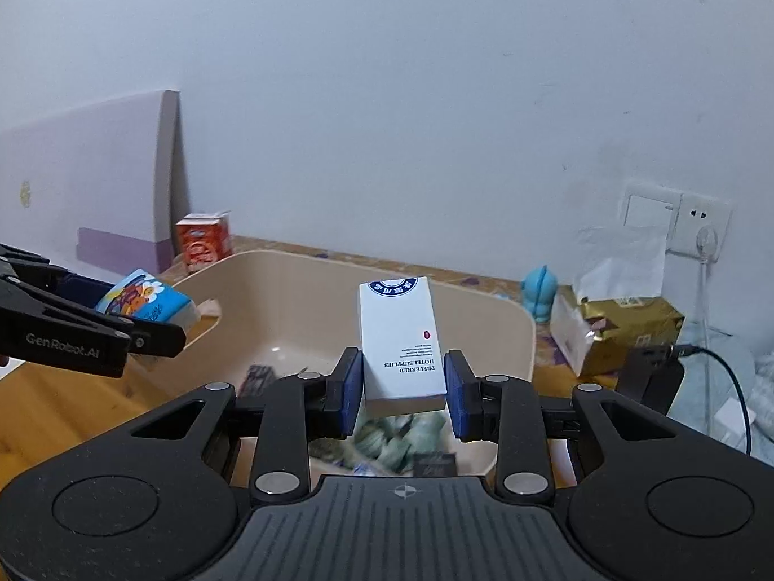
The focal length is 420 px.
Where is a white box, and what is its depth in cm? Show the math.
Position in the image: (400, 343)
Opposite edges: (362, 350), (438, 342)
Size in the image = √((438 - 362)² + (350 - 342)²) = 76 px
Physical size ≈ 2.5 cm
Depth = focal length × physical size / size in the image = 420 × 2.5 / 76 = 13.8 cm
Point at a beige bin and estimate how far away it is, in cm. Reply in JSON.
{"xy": [287, 308], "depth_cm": 41.8}
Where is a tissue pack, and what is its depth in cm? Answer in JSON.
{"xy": [594, 335], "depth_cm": 38.9}
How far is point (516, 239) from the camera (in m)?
0.588
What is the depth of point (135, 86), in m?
0.703
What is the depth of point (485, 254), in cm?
61.2
